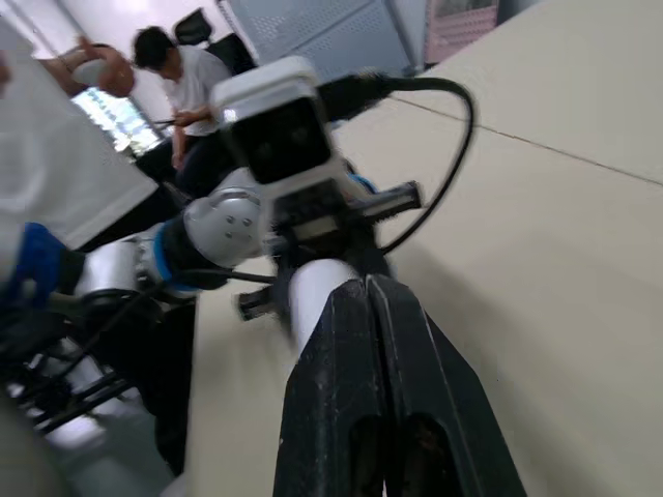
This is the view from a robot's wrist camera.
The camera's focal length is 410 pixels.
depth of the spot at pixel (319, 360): 7 centimetres
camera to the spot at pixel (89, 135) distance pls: 95 centimetres
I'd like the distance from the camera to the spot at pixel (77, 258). 32 centimetres
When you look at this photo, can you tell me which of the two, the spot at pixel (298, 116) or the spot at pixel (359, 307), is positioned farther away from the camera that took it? the spot at pixel (298, 116)
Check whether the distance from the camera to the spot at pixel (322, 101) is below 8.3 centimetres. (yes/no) no
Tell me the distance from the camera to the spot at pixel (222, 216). 29 centimetres
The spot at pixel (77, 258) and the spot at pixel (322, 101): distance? 25 centimetres
